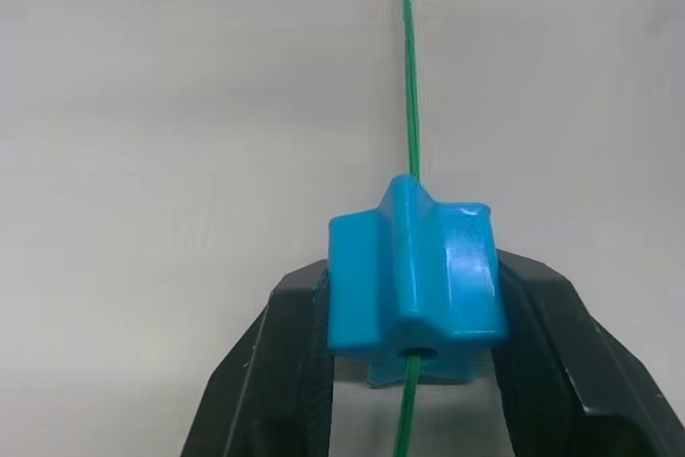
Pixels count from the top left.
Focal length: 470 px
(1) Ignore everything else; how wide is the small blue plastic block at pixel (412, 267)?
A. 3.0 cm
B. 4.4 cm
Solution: A
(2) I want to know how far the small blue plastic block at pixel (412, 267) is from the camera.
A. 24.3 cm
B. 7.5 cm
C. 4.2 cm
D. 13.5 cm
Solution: B
